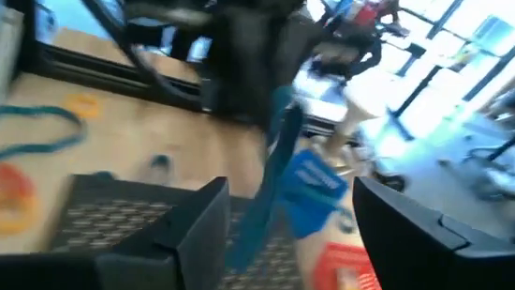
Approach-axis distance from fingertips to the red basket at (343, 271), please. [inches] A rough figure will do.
Looks like 11 in.

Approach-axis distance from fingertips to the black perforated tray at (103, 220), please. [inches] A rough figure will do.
Looks like 4 in.

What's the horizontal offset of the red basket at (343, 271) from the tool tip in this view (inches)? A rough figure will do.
It's 4 in to the right.

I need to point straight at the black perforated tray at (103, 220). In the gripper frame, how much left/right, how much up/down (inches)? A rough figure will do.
Move 6 in to the left and 4 in down.

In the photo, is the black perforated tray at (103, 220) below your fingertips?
Yes.

